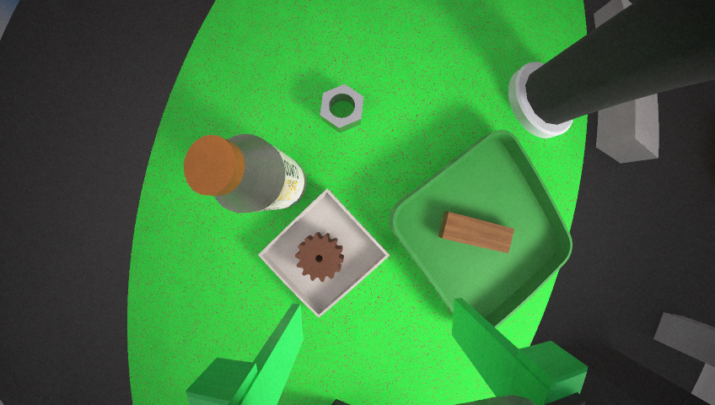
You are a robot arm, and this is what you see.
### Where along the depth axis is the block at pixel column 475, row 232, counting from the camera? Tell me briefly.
26.3 cm or so.

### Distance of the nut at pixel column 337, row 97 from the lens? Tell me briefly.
It's roughly 26.6 cm from the lens.

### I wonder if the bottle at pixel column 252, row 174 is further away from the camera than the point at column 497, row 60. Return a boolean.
false

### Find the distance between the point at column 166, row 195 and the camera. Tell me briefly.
Looks like 27.6 cm.

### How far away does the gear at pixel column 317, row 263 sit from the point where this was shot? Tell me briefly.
Depth: 25.4 cm.

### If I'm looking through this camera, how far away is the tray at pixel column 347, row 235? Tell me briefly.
The camera is 27.6 cm from the tray at pixel column 347, row 235.

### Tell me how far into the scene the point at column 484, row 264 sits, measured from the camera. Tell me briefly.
It's 27.8 cm away.

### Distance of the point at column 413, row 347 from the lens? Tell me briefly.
The depth is 28.1 cm.

